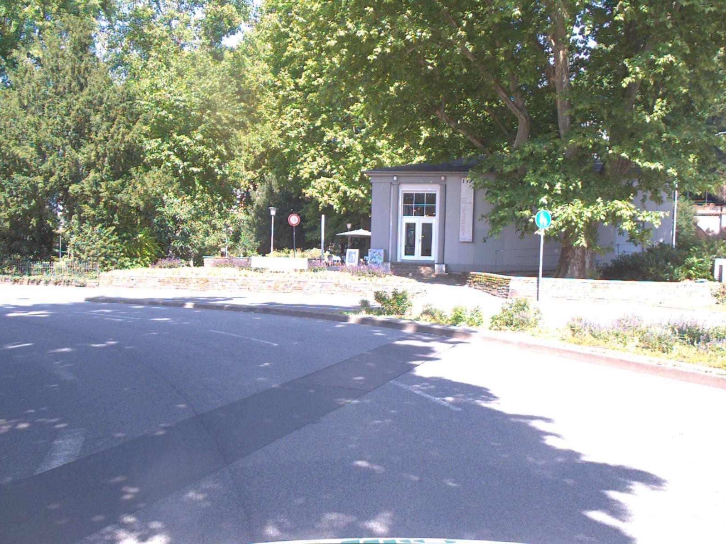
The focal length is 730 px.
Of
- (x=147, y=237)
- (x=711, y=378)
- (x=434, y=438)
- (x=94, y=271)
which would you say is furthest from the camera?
(x=147, y=237)

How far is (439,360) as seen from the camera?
37.0 feet

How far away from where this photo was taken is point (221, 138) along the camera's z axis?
1506 inches

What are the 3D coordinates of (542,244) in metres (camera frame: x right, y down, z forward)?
(8.95, -1.32, 36.61)

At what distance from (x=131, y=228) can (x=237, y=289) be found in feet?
27.7

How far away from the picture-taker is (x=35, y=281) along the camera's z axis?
31779mm

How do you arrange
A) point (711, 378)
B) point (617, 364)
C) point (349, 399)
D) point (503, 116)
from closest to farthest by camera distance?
point (349, 399) < point (711, 378) < point (617, 364) < point (503, 116)

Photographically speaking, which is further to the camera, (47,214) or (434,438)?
(47,214)

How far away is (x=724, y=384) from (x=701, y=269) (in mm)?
22824

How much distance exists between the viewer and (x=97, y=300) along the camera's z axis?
24408mm

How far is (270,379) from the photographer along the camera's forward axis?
31.1 feet

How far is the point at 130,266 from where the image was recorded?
33.3 metres

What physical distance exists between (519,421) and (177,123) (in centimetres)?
3352

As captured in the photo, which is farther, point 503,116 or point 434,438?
point 503,116

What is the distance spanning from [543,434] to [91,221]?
93.0 ft

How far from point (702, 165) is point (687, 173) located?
1.98m

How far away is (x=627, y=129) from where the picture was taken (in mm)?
29221

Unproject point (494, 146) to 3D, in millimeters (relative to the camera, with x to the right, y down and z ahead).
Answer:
(6578, -6011, 36693)

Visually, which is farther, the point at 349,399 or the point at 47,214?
the point at 47,214

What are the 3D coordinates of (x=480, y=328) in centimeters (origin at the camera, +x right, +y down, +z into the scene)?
(231, 106, 1442)

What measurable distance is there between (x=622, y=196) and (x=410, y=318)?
1605 cm

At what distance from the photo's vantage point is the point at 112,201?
102 feet

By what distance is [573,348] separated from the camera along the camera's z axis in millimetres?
11739
